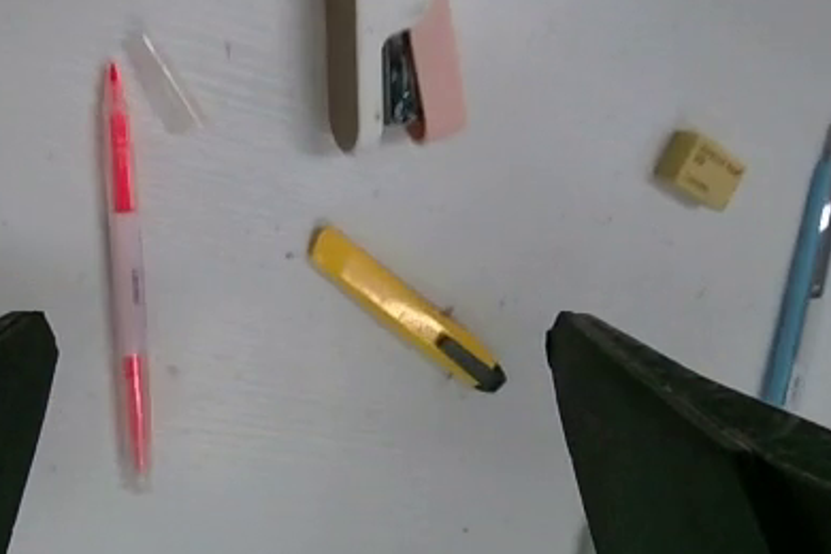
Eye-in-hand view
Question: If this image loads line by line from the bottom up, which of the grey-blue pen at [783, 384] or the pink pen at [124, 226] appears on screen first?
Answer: the grey-blue pen

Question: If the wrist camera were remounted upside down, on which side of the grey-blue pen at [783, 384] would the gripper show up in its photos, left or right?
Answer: right

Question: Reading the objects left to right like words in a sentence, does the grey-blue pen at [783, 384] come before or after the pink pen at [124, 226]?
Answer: after

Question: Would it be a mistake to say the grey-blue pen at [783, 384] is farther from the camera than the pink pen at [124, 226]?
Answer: no

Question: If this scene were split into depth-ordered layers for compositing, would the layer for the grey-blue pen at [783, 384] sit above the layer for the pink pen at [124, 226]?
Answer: no

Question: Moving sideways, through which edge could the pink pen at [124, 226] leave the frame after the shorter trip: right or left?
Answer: left

